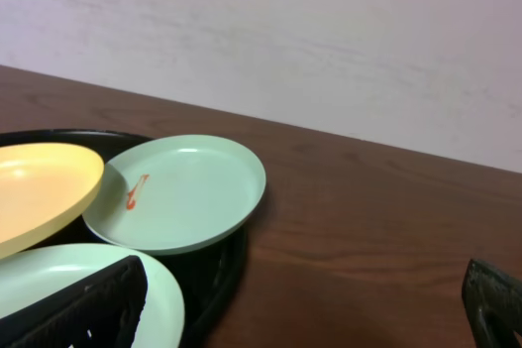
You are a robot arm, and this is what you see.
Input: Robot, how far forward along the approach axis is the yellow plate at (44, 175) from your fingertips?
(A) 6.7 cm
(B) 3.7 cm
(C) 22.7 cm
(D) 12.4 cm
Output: (C)
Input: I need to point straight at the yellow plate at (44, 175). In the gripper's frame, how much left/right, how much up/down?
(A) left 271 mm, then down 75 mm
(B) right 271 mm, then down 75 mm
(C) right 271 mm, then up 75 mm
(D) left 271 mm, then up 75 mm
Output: (A)
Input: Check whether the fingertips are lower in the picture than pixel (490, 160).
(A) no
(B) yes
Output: (B)
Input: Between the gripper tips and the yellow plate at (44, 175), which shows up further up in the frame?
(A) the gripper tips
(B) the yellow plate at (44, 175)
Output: (B)
